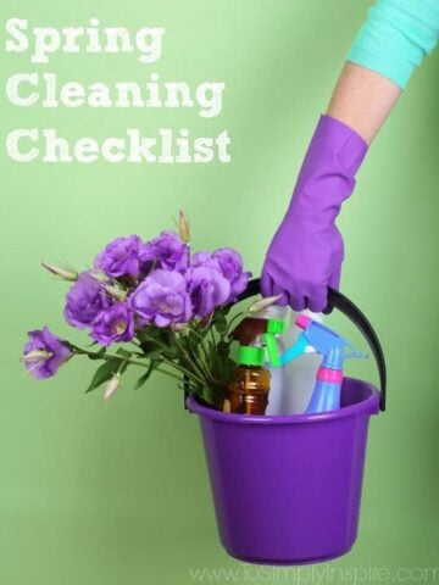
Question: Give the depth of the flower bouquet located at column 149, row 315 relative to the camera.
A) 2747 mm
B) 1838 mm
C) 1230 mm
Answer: B)

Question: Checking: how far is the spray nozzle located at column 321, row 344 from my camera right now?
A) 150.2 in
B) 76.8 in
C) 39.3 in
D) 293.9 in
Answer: B)

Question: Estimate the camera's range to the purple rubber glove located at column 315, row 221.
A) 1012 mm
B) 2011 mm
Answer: B)

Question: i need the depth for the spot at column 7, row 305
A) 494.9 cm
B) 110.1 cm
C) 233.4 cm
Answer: C)

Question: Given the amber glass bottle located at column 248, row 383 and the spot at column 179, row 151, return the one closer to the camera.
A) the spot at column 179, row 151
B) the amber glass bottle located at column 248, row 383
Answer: B)

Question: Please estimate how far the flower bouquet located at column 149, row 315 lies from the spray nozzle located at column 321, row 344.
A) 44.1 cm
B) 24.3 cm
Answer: B)

